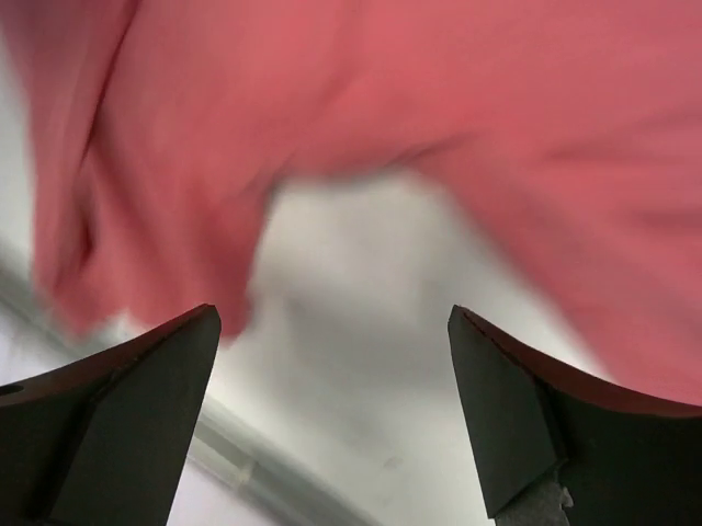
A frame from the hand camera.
(1) Is the separation between the point at (686, 105) and the camera under 0.35 metres? Yes or no?
Solution: Yes.
(2) what is distance between the point at (350, 34) and the point at (159, 328)
Solution: About 0.14 metres apart.
(3) What depth would a depth sensor at the camera report for the point at (493, 179)?
Solution: The point at (493, 179) sits about 0.19 metres away.
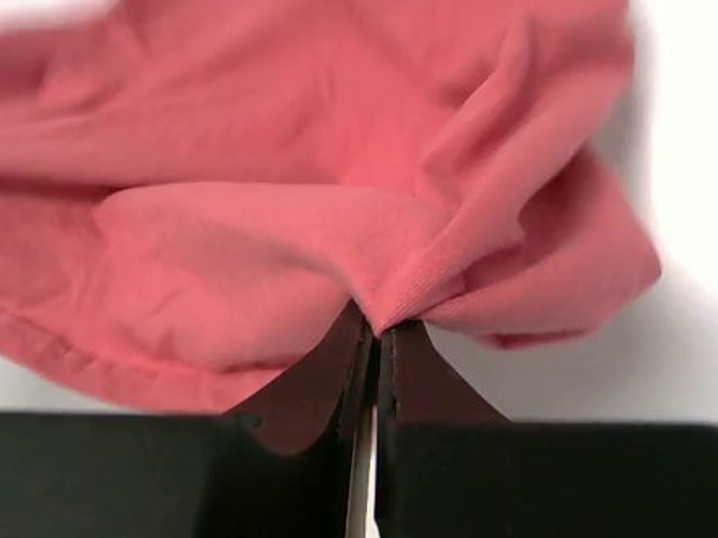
(4) Is the separation between the point at (207, 12) and the camera under 0.2 metres? Yes or no?
Solution: No.
(5) what is distance between the point at (338, 26) and the point at (207, 12)
Solution: About 0.09 metres apart.
(6) What depth would a depth sensor at the camera report for the point at (249, 462)?
Solution: The point at (249, 462) sits about 0.04 metres away.
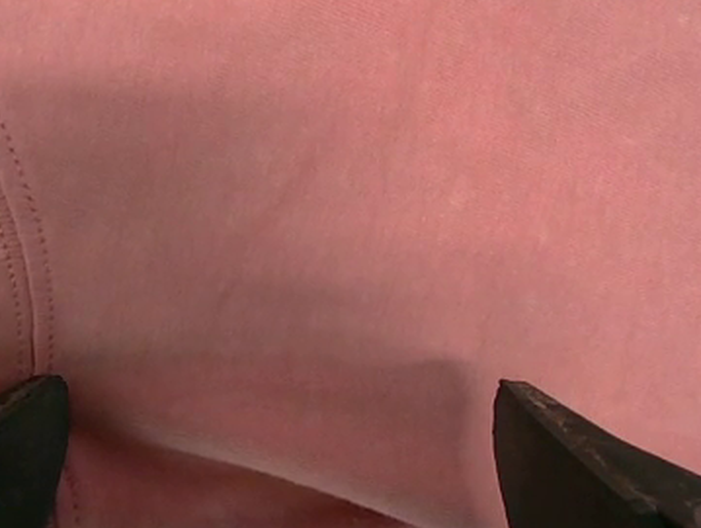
(7) Is the separation between the point at (537, 216) and the camera under 0.3 metres? Yes or no?
Solution: Yes.
(8) what is distance between the point at (537, 216) and the point at (471, 380)
Solution: About 0.04 metres apart.
(9) What depth would a depth sensor at the camera report for the point at (409, 331)?
Solution: The point at (409, 331) sits about 0.16 metres away.
